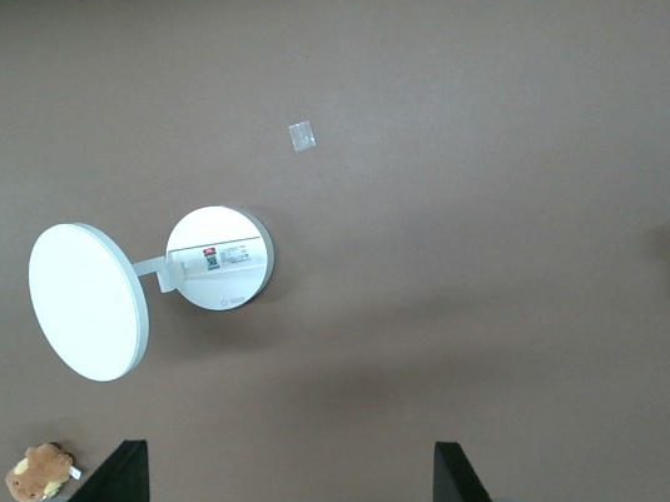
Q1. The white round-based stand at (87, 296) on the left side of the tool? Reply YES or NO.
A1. YES

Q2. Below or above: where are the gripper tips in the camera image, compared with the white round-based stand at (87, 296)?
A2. Below

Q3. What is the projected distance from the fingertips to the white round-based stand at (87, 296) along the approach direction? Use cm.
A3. About 17.7 centimetres

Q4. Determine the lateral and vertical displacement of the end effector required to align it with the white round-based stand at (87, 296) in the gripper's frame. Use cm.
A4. 15.5 centimetres left, 2.8 centimetres up

